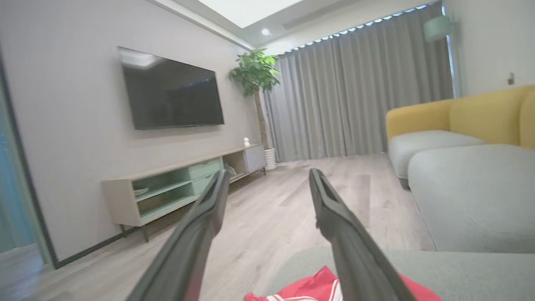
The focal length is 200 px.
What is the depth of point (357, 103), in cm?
335.8
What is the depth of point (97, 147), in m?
1.601
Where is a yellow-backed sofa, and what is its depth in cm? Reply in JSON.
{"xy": [459, 126], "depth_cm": 190.9}
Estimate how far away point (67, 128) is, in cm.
144.4
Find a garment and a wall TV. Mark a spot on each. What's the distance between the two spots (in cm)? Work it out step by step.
Garment: pixel (309, 289), depth ≈ 34.2 cm
Wall TV: pixel (171, 96), depth ≈ 211.3 cm
Offset in the image plane ≈ 138.7 cm
Depth offset = 211.3 - 34.2 = 177.1 cm
Straight-line distance = √(offset in the image plane² + depth offset²) = √(138.7² + 177.1²) = 224.9 cm
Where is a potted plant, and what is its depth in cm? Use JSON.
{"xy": [254, 75], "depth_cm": 314.2}
